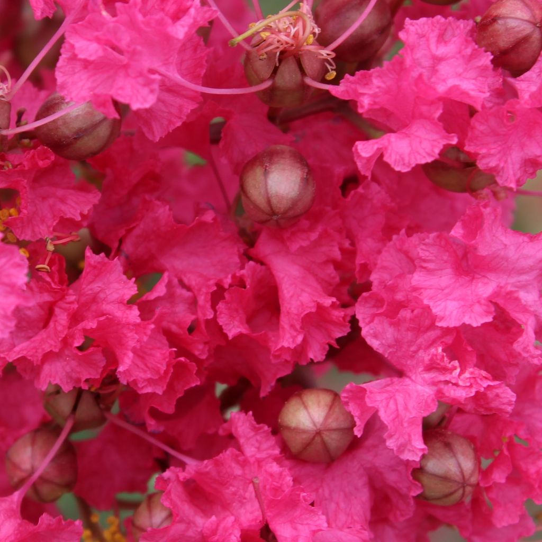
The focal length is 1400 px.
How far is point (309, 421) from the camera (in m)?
0.138
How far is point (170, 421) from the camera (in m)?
0.147
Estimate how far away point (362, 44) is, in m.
0.142
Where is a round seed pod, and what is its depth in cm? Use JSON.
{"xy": [75, 129], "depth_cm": 13.5}
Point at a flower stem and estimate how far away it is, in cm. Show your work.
Position in the image: (151, 439)
Opposite edges: (104, 413), (198, 464)
Span in the image = sqrt((198 - 104)^2 + (464 - 413)^2) = 107 px
True span: about 1.1 cm
Depth = focal length * true span / span in the image = 1400 * 1.1 / 107 = 14.4 cm
